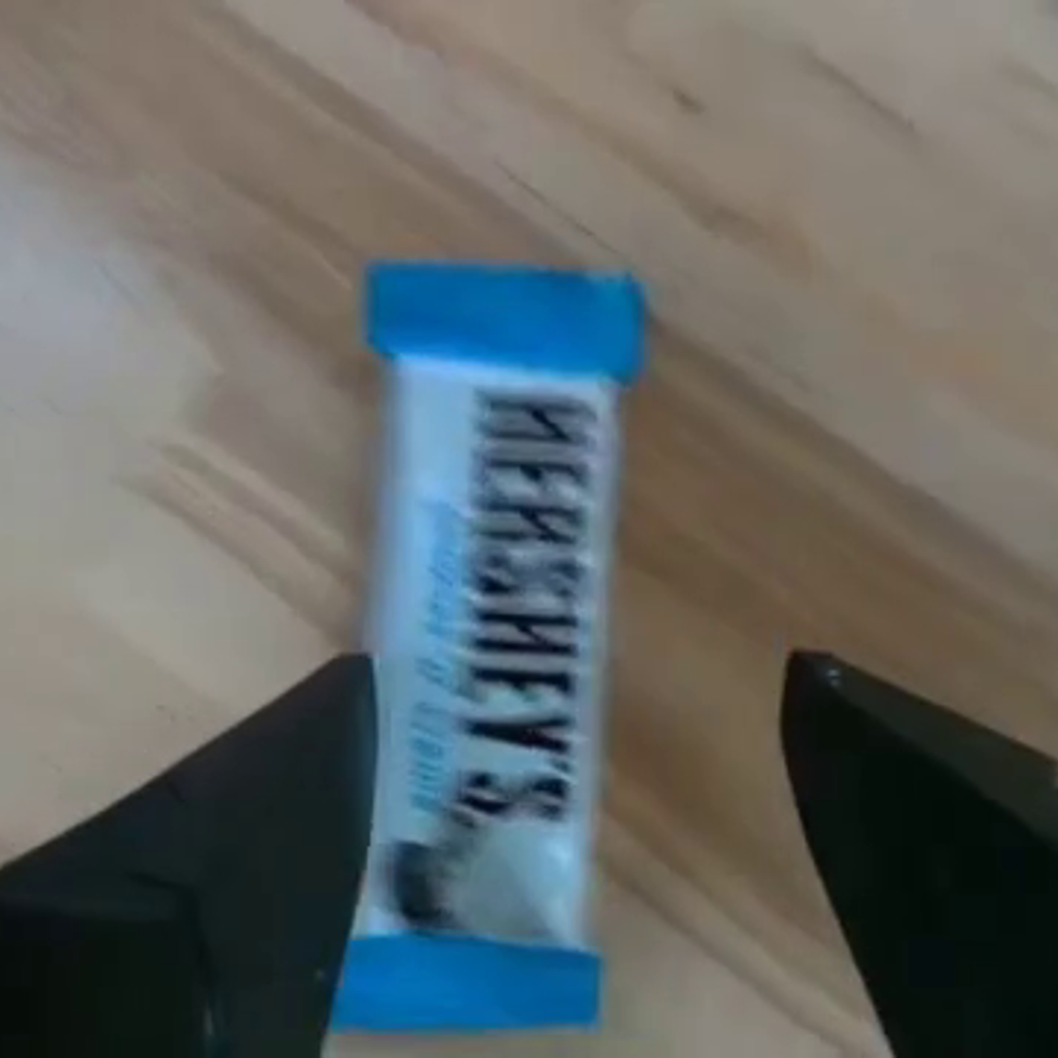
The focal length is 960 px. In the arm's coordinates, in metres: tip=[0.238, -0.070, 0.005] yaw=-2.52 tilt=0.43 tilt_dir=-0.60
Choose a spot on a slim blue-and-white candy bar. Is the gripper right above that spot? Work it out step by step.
Slim blue-and-white candy bar: pixel (501, 630)
Spot straight below the gripper: (600, 682)
Error right in the image: about -0.012 m
Error up in the image: about 0.006 m
Image right, in the arm's axes = (cos(yaw), sin(yaw)) = (cos(-2.52), sin(-2.52)) = (-0.813, -0.582)
Image up, in the arm's axes = (-sin(yaw), cos(yaw)) = (0.582, -0.813)
Move = error right * image right + error up * image up = -0.012 * (-0.813, -0.582) + 0.006 * (0.582, -0.813) = (0.013, 0.002) m
Target = tip + move = (0.238, -0.070) + (0.013, 0.002) = (0.251, -0.068) m
Distance to move = sqrt(0.013^2 + 0.002^2) = 0.013 m
Lined up (within 0.02 m)? 0.013 < 0.02, so yes
